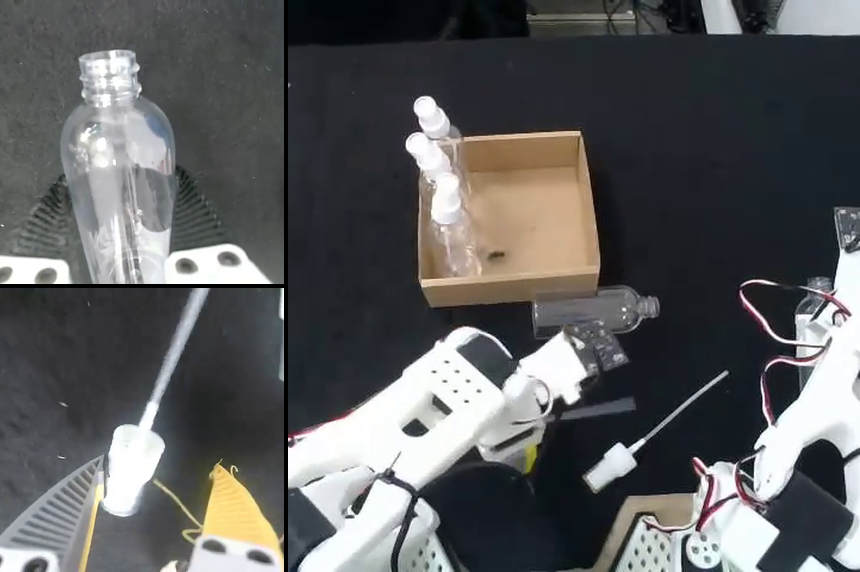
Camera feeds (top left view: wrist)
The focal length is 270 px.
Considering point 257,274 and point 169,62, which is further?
point 169,62

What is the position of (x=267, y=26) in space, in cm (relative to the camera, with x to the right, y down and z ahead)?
(7.3, -6.7, 15.7)

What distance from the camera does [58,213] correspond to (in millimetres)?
100

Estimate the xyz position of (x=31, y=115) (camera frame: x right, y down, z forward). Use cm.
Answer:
(-6.0, -1.4, 14.7)

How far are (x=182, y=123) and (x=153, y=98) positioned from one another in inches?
0.91

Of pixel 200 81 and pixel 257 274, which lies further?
pixel 200 81

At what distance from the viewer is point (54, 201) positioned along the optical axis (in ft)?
0.342

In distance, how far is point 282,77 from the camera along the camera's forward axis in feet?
0.542

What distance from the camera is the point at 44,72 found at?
143 millimetres

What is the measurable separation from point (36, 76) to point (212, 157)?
11.3 cm

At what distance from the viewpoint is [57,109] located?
0.485ft

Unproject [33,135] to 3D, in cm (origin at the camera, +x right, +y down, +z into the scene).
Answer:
(-6.1, -0.4, 14.9)

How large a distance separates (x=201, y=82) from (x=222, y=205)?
0.264 feet

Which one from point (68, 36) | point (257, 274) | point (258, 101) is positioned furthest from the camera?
point (258, 101)

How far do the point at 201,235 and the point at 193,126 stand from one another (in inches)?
3.34

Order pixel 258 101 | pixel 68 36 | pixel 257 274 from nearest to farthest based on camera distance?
1. pixel 257 274
2. pixel 68 36
3. pixel 258 101

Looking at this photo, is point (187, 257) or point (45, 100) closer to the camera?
point (187, 257)

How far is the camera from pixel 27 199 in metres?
0.156

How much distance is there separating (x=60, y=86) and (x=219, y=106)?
93mm

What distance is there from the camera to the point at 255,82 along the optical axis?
16.3cm

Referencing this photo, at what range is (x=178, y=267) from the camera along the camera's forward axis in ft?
0.258

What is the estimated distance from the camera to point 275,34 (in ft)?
0.521
